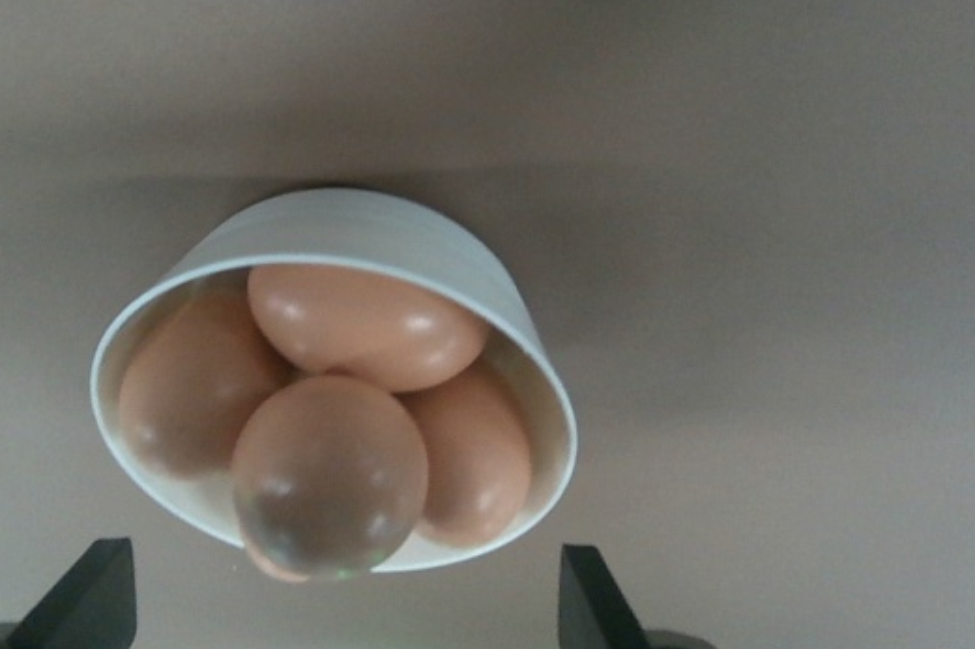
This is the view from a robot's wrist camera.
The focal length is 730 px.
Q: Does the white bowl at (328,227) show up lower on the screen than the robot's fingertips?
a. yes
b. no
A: b.
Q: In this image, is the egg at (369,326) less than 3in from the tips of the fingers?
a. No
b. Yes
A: b.
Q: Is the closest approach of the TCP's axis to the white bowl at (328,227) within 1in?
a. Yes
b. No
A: b.
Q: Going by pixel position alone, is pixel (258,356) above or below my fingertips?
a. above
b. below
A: a.
